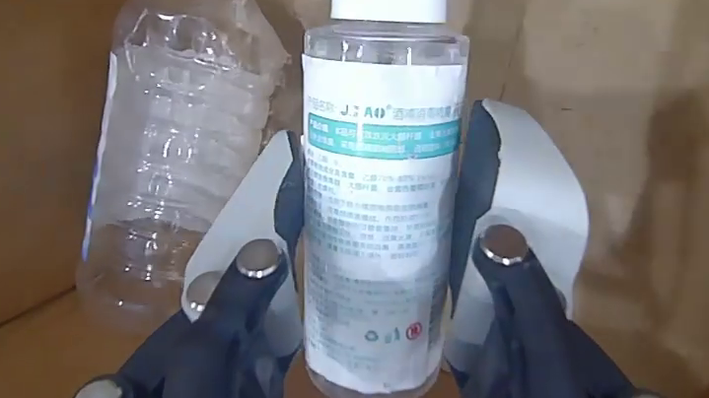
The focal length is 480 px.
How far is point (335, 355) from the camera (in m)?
0.116
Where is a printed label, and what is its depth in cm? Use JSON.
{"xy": [384, 127], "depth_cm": 9.9}
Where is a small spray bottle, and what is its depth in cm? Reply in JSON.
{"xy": [384, 73], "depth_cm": 9.7}
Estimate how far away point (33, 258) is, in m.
0.202
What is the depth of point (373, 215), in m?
0.104
